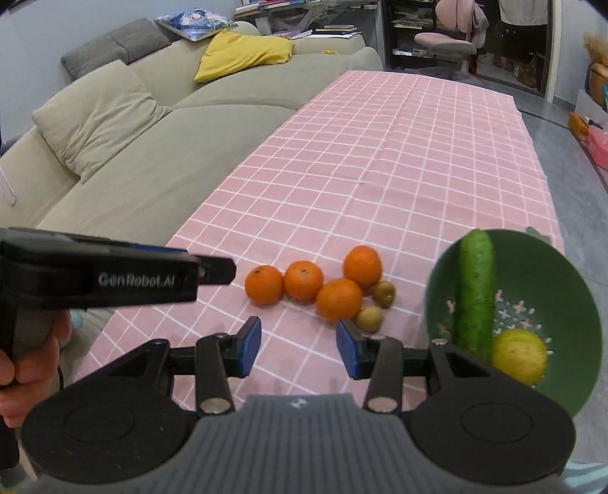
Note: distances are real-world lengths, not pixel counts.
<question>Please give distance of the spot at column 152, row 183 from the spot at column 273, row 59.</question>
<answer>0.880 metres.</answer>
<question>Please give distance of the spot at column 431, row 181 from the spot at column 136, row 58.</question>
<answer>1.273 metres.</answer>
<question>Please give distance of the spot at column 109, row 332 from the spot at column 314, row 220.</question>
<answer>0.334 metres.</answer>
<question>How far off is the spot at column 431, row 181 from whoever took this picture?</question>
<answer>0.406 metres.</answer>
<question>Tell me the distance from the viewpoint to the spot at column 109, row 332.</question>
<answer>0.323 metres.</answer>
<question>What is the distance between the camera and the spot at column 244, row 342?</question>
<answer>0.104 metres.</answer>
